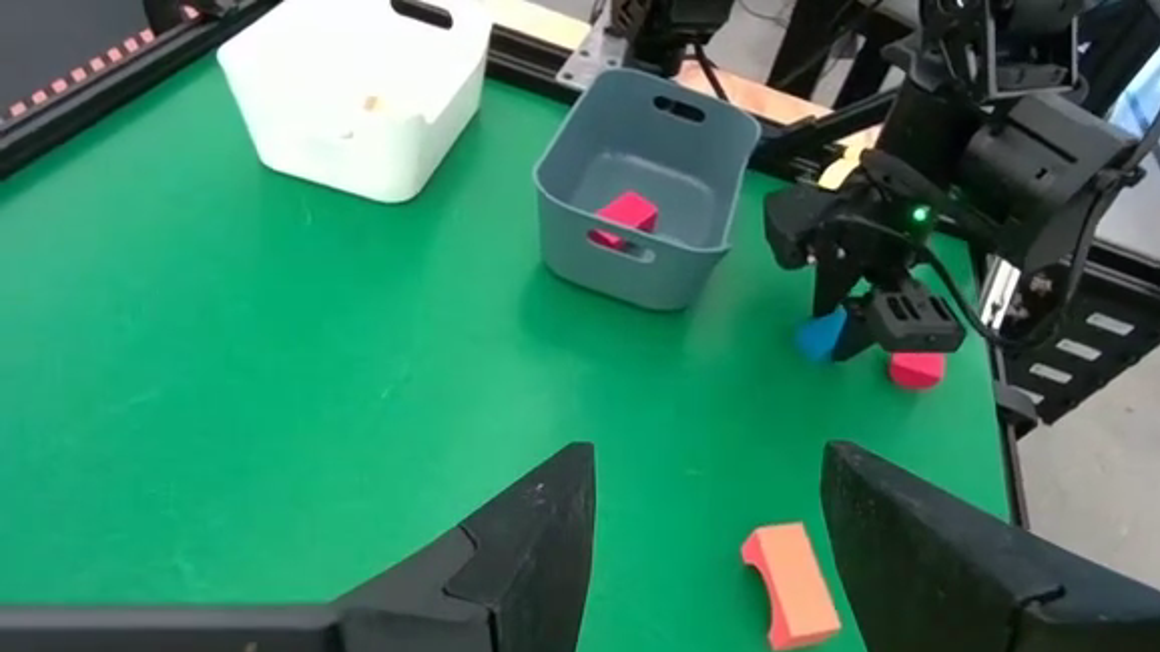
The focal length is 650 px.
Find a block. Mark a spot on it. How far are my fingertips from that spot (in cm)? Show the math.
Where the fingertips would meet: at (707, 481), depth ≈ 11.0 cm
Block: at (777, 552), depth ≈ 36.2 cm
Forward = object depth − fingertip depth = 36.2 − 11.0 = 25.2 cm
Right of the fingertips ≈ 6.2 cm
Down from the fingertips ≈ 8.4 cm
Straight-line distance = √(forward² + right² + down²) = √(25.2² + 6.2² + 8.4²) = 27.3 cm
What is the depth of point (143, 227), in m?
0.435
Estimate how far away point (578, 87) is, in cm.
63.4
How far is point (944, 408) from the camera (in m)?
0.505
